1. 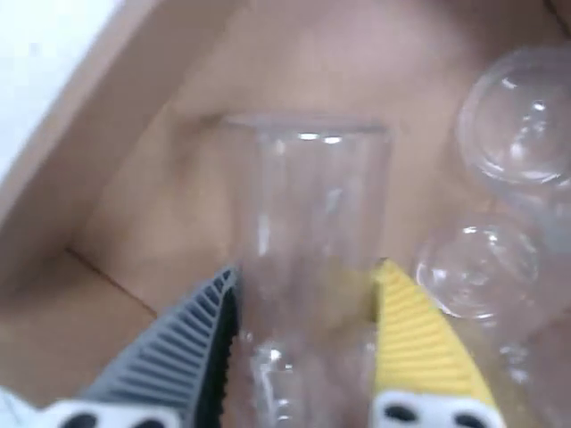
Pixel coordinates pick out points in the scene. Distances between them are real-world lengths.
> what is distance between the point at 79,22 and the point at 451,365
0.135 m
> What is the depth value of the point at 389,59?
0.125 m
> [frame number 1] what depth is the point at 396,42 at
0.124 m
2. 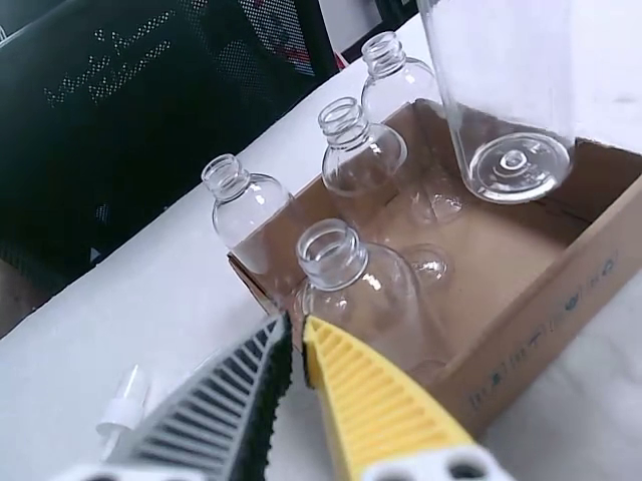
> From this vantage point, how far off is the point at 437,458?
0.080 m
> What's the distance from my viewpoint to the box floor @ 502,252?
0.265 m
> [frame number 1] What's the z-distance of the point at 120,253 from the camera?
0.152 m
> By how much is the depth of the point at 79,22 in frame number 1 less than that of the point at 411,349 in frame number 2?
0.067 m
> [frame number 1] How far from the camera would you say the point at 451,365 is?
0.087 m
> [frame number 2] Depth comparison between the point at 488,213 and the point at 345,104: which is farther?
the point at 488,213
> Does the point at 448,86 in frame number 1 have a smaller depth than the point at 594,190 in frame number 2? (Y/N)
Y
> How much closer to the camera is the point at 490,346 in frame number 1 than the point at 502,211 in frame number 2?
0.139 m
